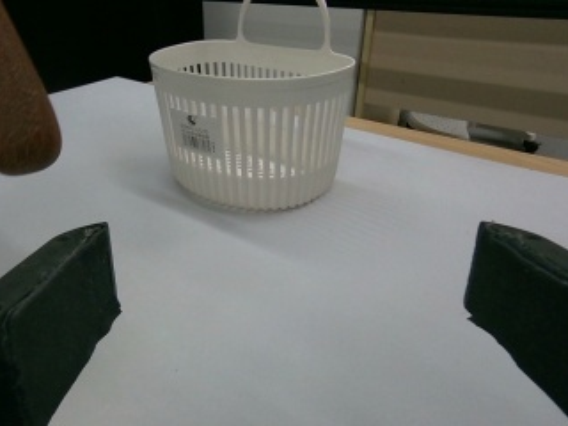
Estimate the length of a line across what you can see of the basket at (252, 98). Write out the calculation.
Physical size ≈ 13.8 cm
Opposite edges: (158, 104), (347, 104)
Apparent size = 347 - 158 = 189 px
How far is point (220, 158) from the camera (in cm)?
27.3
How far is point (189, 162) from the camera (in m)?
0.294
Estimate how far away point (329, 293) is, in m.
0.223
